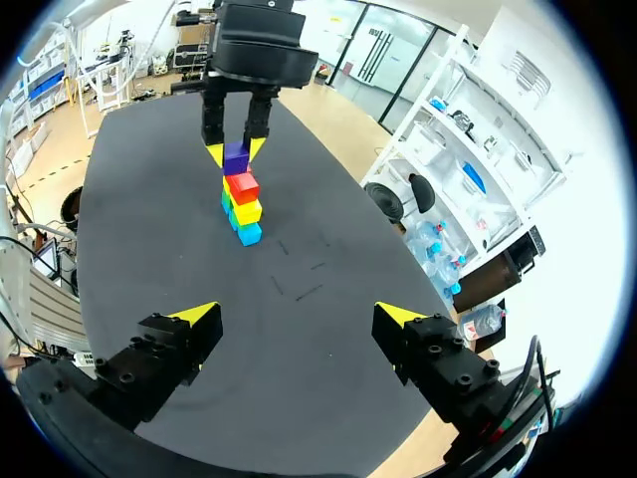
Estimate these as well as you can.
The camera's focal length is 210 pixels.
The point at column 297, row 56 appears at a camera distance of 9.9 centimeters.
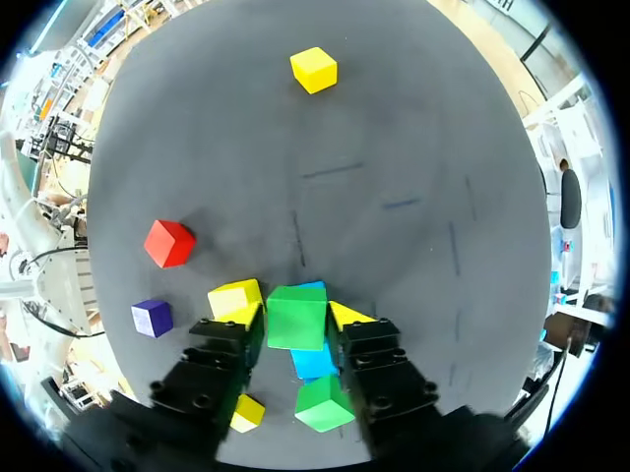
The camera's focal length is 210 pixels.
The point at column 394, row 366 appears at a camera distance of 5.5 centimeters.
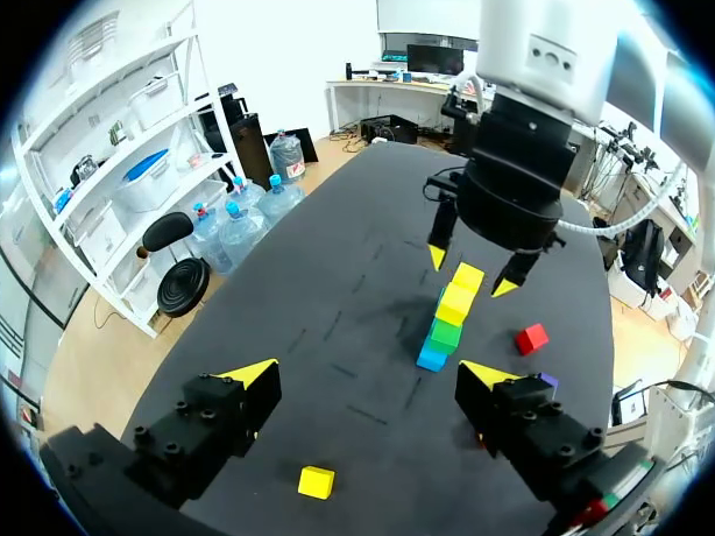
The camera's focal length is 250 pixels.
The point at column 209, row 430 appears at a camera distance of 4.8 centimeters.
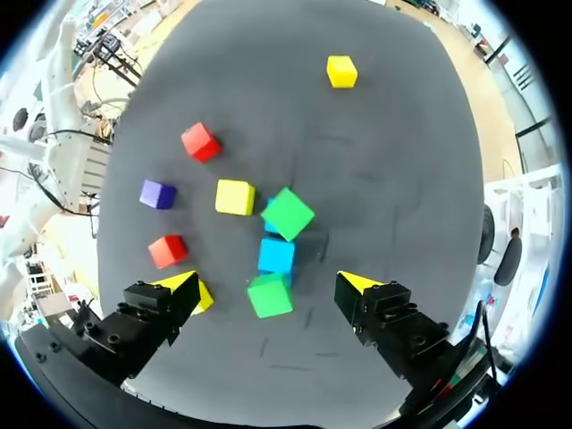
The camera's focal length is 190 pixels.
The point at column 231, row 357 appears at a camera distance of 20.0 centimeters.
